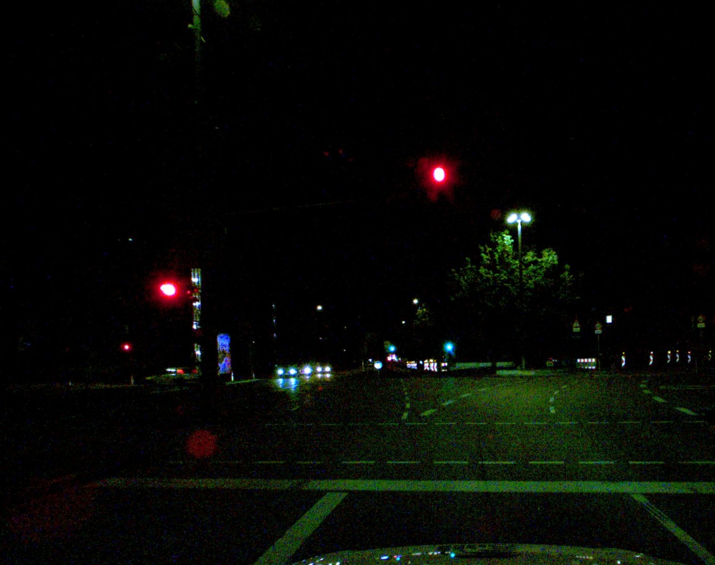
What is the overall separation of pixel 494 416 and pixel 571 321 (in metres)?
34.1

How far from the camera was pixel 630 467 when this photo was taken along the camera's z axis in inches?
226

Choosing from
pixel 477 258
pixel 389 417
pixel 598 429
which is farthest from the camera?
pixel 477 258

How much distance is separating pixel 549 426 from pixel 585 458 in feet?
10.9

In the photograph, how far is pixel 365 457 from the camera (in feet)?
25.1

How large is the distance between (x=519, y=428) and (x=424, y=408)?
517 cm

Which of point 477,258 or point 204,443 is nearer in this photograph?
point 204,443

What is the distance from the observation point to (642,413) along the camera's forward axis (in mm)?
10767

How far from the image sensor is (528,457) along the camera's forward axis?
22.6ft

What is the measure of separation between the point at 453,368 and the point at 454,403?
111ft

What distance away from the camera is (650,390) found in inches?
633

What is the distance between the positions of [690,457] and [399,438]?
5096 mm

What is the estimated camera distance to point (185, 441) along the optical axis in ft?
33.7

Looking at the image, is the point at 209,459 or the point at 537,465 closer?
the point at 537,465

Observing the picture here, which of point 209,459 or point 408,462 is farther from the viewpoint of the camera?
point 209,459

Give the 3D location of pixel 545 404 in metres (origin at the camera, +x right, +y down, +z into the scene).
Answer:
(5.62, 3.57, 14.02)

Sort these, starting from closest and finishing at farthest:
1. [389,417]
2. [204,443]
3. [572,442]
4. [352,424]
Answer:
[572,442]
[204,443]
[352,424]
[389,417]

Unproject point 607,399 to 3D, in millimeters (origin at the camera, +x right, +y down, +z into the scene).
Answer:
(7802, 3540, 14153)

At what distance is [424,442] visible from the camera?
8.62m

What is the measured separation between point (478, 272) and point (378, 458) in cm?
3367

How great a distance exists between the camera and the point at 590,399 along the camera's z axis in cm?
1460

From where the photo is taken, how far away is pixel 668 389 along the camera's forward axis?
1621cm

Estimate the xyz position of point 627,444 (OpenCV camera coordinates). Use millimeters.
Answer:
(4367, 2573, 7190)
